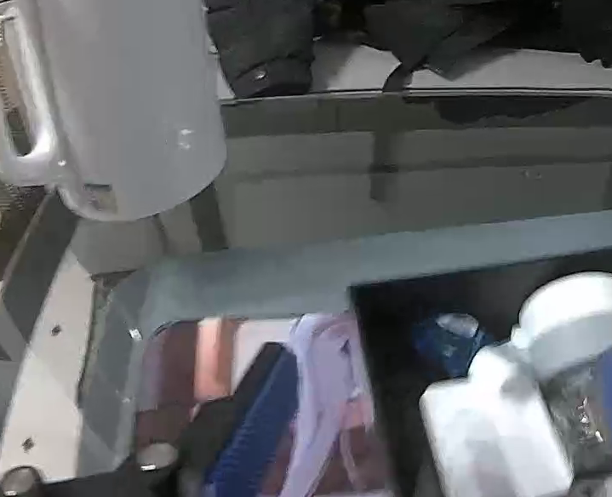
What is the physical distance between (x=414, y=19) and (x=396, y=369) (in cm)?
64.7

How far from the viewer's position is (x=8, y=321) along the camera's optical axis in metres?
0.307

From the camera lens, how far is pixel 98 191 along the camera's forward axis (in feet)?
1.161

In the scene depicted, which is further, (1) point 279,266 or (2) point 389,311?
(1) point 279,266

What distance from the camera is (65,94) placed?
12.15 inches

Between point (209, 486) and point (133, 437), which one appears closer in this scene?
point (209, 486)

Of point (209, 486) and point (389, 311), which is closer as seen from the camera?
point (209, 486)

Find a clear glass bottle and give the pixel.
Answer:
[581,327]

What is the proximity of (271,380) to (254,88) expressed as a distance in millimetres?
601

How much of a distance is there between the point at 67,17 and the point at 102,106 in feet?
0.212

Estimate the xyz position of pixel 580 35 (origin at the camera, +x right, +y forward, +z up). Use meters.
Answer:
(0.427, 0.703, 0.346)

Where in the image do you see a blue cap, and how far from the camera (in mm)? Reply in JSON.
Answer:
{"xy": [453, 343], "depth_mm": 191}

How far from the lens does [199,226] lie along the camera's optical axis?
1.178 ft

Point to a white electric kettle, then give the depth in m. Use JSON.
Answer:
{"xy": [111, 54], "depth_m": 0.299}

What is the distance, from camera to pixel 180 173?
374 mm

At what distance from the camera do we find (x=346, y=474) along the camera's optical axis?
21.7 centimetres

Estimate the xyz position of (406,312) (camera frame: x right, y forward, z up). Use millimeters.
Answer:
(40, 209, -26)

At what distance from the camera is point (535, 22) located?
2.393ft

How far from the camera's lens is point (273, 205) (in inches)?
14.68

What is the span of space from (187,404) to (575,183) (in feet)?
1.061
